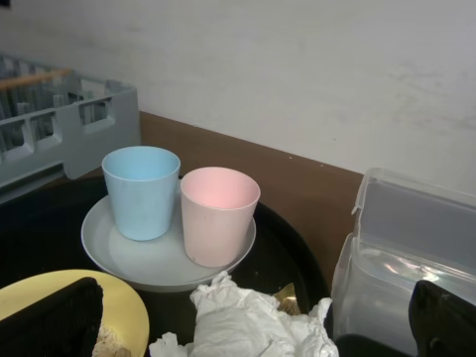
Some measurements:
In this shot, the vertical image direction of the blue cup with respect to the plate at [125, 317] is up.
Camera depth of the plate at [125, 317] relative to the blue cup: closer.
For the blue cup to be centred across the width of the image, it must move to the right.
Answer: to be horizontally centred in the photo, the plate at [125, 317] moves right.
